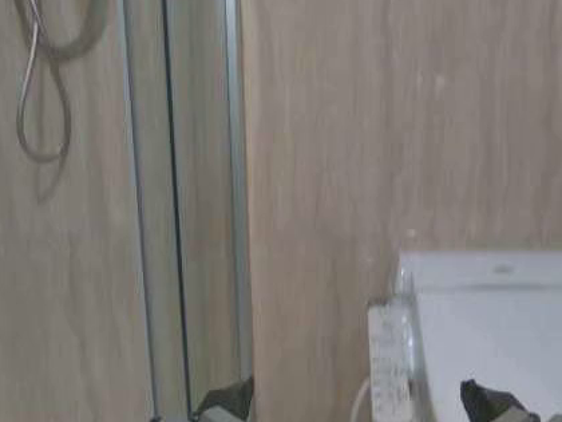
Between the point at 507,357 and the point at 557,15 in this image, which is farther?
the point at 557,15

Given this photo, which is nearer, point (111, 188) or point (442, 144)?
point (442, 144)

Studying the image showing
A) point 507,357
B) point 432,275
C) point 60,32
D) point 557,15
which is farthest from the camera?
point 60,32

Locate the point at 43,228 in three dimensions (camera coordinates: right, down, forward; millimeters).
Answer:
(-604, 38, 1215)

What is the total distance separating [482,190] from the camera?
104.7 centimetres

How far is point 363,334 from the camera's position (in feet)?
3.689

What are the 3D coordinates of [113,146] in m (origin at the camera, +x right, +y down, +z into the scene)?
(-0.413, -0.117, 1.171)

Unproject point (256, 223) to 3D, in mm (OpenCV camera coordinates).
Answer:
(-58, 26, 1140)

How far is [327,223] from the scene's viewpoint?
3.650ft

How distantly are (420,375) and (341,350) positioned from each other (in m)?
0.445

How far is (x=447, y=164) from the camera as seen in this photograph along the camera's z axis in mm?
1052

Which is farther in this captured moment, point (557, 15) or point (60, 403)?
point (60, 403)

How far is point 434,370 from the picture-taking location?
67.0 centimetres

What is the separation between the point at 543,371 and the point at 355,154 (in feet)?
1.926

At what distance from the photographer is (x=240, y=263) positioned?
3.709 ft

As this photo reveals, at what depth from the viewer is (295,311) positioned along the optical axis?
1.149m

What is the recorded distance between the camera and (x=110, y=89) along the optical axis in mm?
1156

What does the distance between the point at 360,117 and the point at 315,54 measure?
0.515 ft

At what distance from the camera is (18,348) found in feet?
4.109

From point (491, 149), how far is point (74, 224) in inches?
42.34

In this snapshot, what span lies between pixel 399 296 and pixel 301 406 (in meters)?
0.423

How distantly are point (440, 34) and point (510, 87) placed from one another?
197mm

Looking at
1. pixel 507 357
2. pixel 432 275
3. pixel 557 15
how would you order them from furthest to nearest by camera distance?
pixel 557 15 → pixel 432 275 → pixel 507 357
